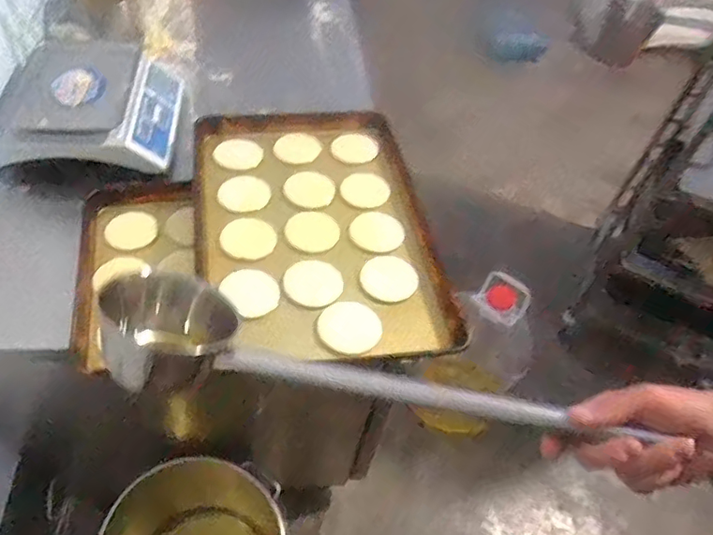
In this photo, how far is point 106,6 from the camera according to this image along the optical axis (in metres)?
1.385

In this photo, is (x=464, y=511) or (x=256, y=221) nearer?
(x=256, y=221)

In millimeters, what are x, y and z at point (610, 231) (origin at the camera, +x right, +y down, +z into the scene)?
(869, -122, 2012)

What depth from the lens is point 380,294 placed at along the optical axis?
2.964ft

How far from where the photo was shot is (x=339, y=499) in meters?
1.447

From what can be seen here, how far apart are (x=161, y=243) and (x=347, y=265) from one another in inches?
13.46

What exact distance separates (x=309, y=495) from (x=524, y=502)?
0.589 m

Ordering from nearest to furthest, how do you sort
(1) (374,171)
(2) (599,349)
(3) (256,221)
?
(3) (256,221), (1) (374,171), (2) (599,349)

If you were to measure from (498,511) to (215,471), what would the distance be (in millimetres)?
770

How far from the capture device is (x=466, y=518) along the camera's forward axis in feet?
4.895

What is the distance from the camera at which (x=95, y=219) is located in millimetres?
983

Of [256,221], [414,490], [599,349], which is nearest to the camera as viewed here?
[256,221]

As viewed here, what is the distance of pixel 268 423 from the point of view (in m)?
1.413

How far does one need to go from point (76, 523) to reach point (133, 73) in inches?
41.75

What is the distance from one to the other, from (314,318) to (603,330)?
50.12 inches

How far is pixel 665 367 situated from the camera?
5.995ft

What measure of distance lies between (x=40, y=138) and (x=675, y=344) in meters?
1.790

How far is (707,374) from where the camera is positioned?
179.4 centimetres

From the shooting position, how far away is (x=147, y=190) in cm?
102.9

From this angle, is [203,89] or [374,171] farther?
[203,89]

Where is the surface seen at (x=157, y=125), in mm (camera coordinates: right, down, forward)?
(-423, -302, 1136)

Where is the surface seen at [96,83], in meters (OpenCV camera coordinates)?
(-0.553, -0.389, 1.124)

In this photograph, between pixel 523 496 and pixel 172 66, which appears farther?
pixel 523 496
